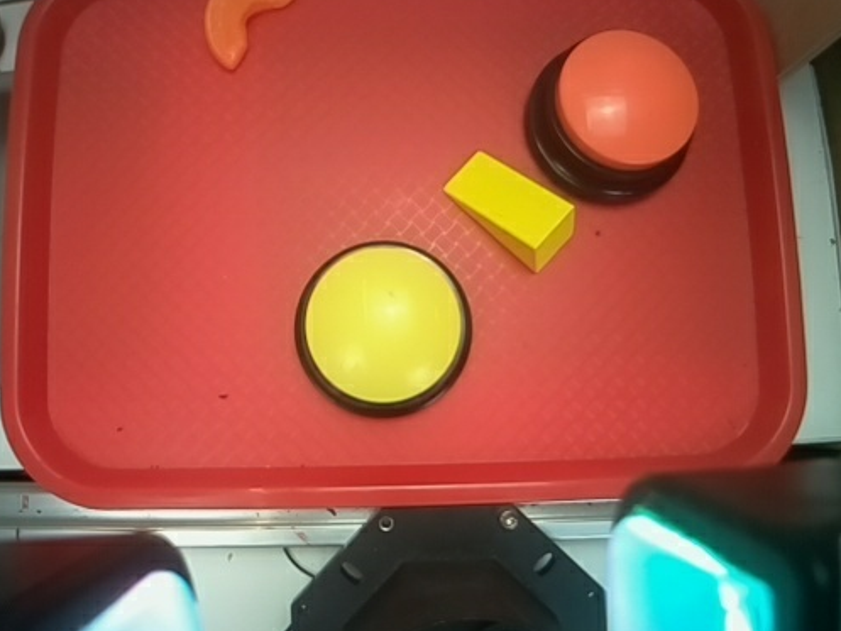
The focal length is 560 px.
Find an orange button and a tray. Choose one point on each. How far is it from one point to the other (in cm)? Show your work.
Orange button: pixel (625, 93), depth ≈ 27.4 cm
Tray: pixel (149, 442), depth ≈ 30.0 cm
Offset in the image plane ≈ 30.7 cm
Depth offset = 30.0 − 27.4 = 2.6 cm
Straight-line distance = √(offset in the image plane² + depth offset²) = √(30.7² + 2.6²) = 30.8 cm
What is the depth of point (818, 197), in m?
0.333
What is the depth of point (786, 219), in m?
0.302
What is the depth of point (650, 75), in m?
0.274
